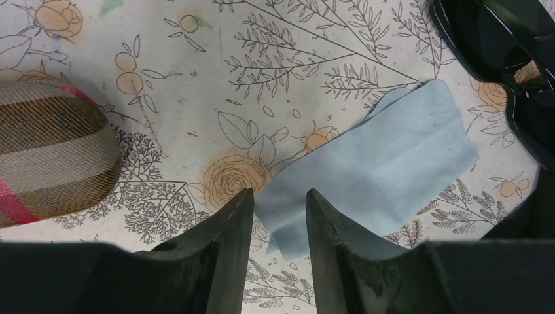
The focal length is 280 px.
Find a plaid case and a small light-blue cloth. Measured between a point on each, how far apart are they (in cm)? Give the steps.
Plaid case: pixel (60, 155), depth ≈ 11.5 cm
Small light-blue cloth: pixel (380, 170), depth ≈ 17.2 cm
Offset across the image ≈ 15.2 cm
Depth offset = 17.2 − 11.5 = 5.7 cm
Straight-line distance = √(offset across the image² + depth offset²) = √(15.2² + 5.7²) = 16.2 cm
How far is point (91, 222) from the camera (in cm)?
16.3
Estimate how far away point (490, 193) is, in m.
0.188
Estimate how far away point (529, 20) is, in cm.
13.0
